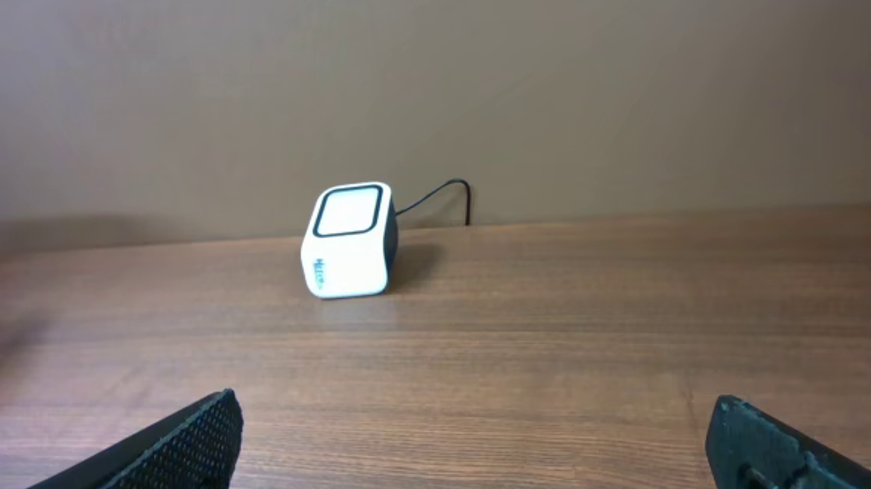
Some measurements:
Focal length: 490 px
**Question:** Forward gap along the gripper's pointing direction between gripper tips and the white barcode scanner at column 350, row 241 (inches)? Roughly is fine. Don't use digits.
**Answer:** Fifteen inches.

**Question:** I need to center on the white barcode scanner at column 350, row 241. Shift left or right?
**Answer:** Left.

